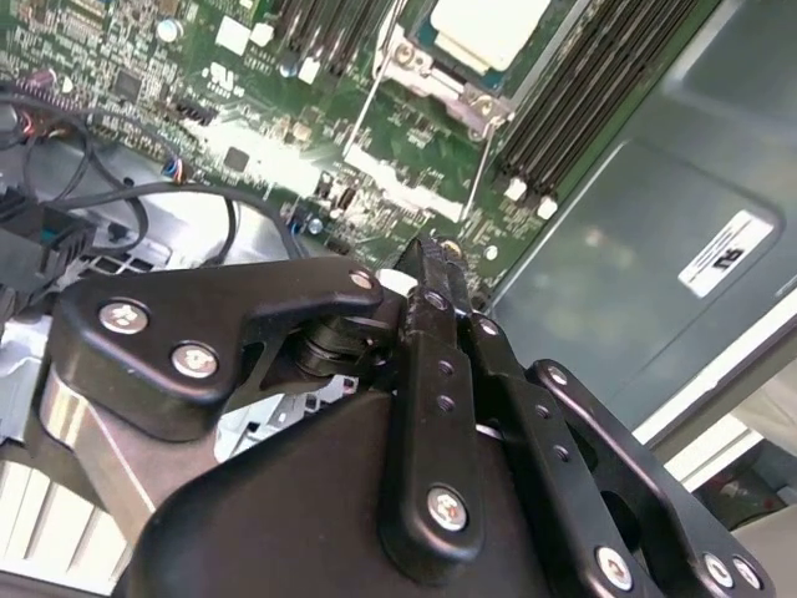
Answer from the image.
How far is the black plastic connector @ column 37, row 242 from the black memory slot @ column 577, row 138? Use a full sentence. Taking depth into account, the black plastic connector @ column 37, row 242 and the black memory slot @ column 577, row 138 are 25.2 cm apart.
